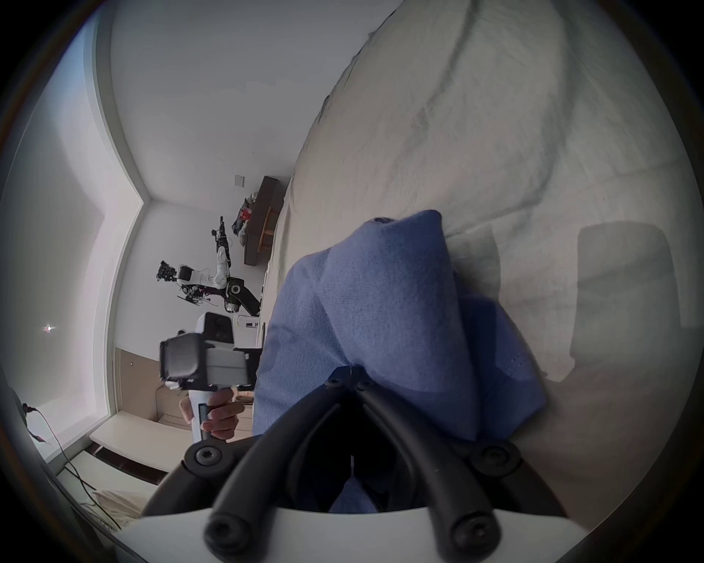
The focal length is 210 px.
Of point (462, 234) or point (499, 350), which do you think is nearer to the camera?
point (499, 350)

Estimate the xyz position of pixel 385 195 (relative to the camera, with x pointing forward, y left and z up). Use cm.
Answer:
(16.2, -2.8, 7.2)

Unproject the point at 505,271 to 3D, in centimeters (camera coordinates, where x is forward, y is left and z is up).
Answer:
(6.7, -6.0, 0.4)

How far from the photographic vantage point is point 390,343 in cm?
8.0

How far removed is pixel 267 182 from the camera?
5.468 ft

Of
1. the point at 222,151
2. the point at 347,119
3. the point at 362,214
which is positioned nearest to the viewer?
the point at 362,214

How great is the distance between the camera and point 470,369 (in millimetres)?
68

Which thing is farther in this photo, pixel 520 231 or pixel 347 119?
pixel 347 119

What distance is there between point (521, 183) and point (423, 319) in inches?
2.85

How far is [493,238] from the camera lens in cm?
7.4

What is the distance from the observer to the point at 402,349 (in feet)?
0.250

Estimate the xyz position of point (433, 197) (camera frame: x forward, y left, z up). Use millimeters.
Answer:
(111, -49, 50)

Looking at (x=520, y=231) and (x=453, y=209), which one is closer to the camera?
(x=520, y=231)

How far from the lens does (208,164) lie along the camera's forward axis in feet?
4.661

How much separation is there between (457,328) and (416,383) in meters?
0.026

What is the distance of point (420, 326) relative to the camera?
7.3 cm

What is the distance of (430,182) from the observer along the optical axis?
0.377 ft

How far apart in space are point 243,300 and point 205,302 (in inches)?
24.81

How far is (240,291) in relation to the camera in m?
1.676

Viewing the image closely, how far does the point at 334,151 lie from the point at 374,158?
232mm

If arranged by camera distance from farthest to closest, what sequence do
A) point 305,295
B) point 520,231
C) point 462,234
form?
point 305,295, point 462,234, point 520,231

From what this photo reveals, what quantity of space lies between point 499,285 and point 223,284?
5.789 ft

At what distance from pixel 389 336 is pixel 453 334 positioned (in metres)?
0.025
